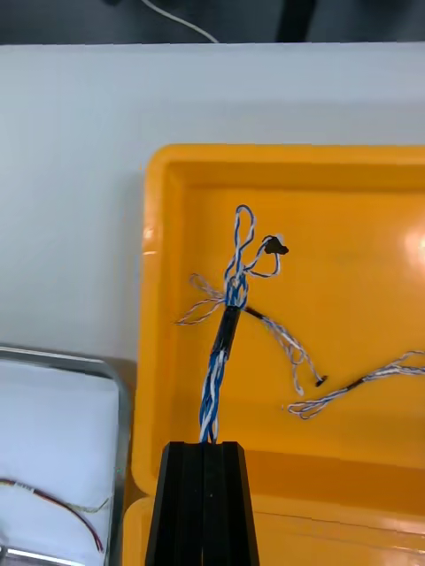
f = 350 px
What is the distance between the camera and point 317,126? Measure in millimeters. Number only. 343
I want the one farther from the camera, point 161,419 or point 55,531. point 55,531
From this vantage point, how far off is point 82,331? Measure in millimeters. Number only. 378
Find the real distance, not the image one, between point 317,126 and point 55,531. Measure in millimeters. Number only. 514
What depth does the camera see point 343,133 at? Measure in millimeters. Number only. 340
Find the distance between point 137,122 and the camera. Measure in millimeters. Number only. 367
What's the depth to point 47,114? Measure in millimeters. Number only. 380
